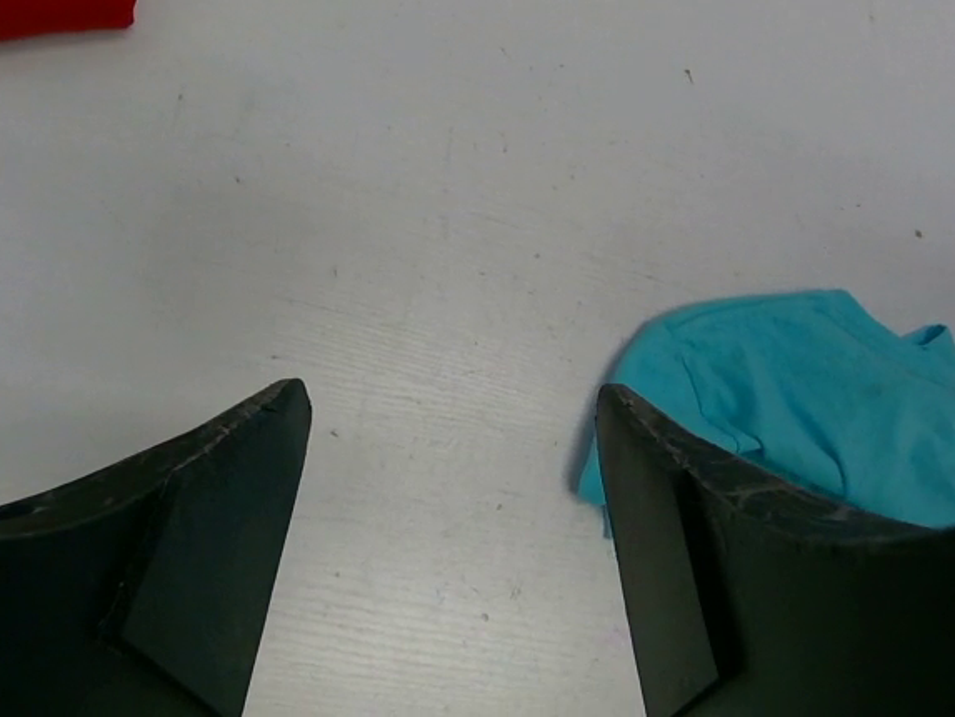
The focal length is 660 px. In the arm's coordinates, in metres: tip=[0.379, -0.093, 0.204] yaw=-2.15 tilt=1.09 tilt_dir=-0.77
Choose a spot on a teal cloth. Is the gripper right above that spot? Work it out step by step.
Teal cloth: at (860, 412)
Going straight down, the gripper lands at: (338, 420)
Error right in the picture: about 0.308 m
Error up in the picture: about 0.006 m
Picture right, in the arm's axes = (cos(yaw), sin(yaw)) = (cos(-2.15), sin(-2.15)) = (-0.547, -0.837)
Picture up, in the arm's axes = (-sin(yaw), cos(yaw)) = (0.837, -0.547)
Move = error right * picture right + error up * picture up = 0.308 * (-0.547, -0.837) + 0.006 * (0.837, -0.547) = (-0.163, -0.261) m
New position = tip + move = (0.379, -0.093) + (-0.163, -0.261) = (0.216, -0.354) m
Length of the move = sqrt((-0.163)^2 + (-0.261)^2) = 0.308 m
Lined up (within 0.02 m)? 0.308 >= 0.02, so no
